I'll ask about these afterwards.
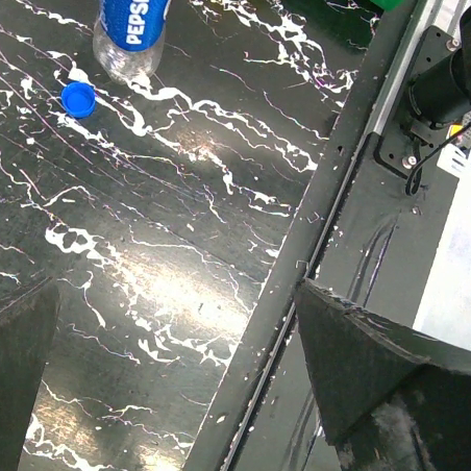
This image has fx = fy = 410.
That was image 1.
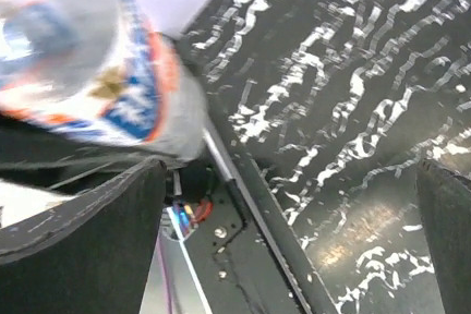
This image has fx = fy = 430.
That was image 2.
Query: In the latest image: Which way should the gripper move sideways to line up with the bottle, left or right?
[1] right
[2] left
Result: [2] left
